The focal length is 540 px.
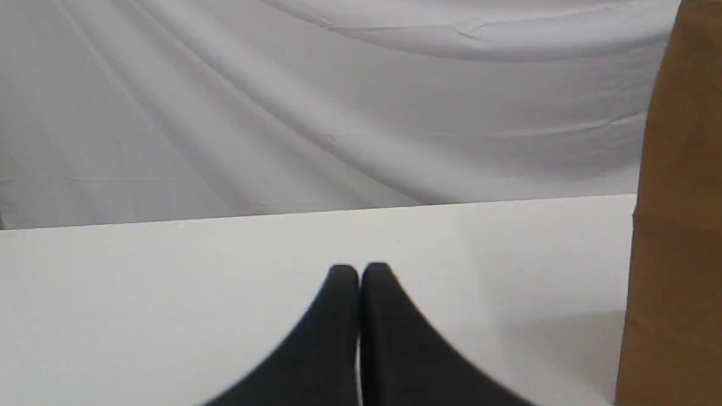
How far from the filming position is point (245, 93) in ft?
3.897

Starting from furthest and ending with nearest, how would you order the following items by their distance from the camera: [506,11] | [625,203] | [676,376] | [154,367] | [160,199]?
1. [160,199]
2. [506,11]
3. [625,203]
4. [154,367]
5. [676,376]

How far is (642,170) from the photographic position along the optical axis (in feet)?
1.061

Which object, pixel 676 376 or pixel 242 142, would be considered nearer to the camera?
pixel 676 376

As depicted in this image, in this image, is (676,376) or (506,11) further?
(506,11)

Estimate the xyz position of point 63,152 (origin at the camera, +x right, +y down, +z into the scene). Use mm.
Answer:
(-680, -115, 1239)

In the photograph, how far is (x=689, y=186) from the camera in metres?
0.308

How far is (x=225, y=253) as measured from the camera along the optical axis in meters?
0.643

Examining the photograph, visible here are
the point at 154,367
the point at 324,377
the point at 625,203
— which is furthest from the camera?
the point at 625,203

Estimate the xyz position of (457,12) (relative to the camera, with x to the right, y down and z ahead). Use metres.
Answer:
(0.196, -0.387, 1.093)

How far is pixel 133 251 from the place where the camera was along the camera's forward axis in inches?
26.16

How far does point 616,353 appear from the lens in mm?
441

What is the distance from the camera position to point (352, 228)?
676mm

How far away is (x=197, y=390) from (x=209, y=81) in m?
0.869

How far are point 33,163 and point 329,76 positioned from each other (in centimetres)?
71.2

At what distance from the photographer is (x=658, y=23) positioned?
3.653 ft

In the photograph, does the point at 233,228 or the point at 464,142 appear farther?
the point at 464,142

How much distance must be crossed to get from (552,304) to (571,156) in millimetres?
878

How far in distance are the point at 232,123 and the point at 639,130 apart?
36.73 inches

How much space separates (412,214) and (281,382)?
0.634 m

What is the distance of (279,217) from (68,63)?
74.2 centimetres

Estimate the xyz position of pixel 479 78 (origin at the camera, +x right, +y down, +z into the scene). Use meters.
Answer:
(0.255, -0.268, 1.166)

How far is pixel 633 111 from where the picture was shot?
1.234 meters
